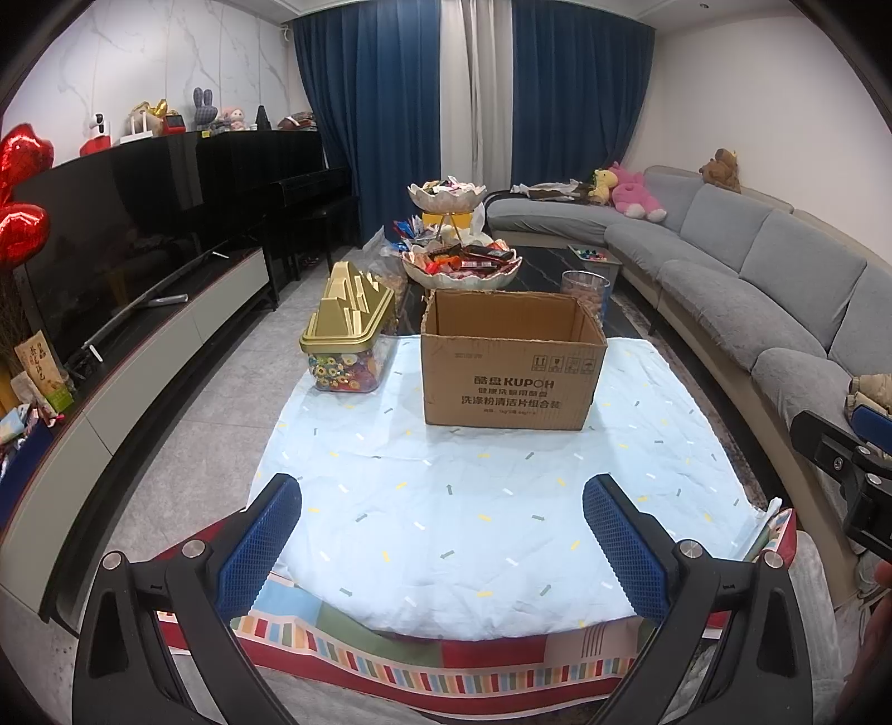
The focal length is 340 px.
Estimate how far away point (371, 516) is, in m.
0.379
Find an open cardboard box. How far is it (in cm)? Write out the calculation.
Position in the image: (510, 363)
Opposite edges: (421, 357), (602, 363)
Apparent span = sqrt((602 - 421)^2 + (363 - 357)^2) = 181 px
Physical span ≈ 23.0 cm
Distance from the camera = focal length * physical span / apparent span = 340 * 23.0 / 181 = 43.2 cm
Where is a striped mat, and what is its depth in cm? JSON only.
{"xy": [424, 670], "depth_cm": 28.2}
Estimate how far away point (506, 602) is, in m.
0.291
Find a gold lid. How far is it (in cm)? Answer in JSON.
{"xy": [349, 335], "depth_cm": 50.7}
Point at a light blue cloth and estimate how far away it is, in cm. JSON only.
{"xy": [491, 502], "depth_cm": 39.2}
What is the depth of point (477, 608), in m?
0.288
